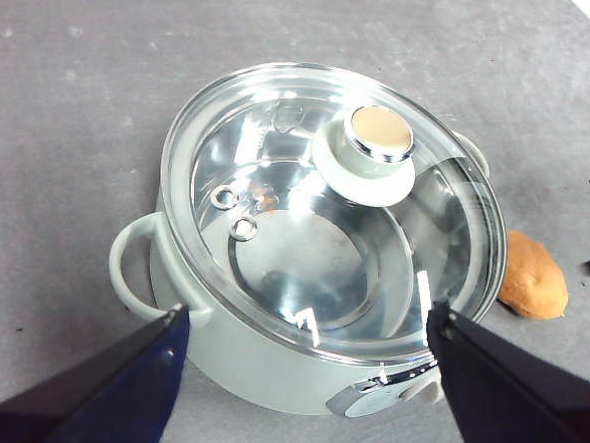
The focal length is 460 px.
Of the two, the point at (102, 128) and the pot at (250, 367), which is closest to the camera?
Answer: The pot at (250, 367)
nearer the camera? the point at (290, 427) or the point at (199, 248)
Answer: The point at (199, 248)
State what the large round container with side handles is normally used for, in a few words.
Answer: cooking food
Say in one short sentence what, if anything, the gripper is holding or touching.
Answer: The gripper doesn't appear to be holding anything, though its fingers are close to the near side of the pot.
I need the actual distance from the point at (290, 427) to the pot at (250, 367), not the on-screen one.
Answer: 10.8 cm
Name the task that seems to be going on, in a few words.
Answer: possibly handling a lidded pot
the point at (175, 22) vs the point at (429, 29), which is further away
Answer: The point at (429, 29)
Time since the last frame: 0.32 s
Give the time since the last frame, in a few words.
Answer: 0.32 s
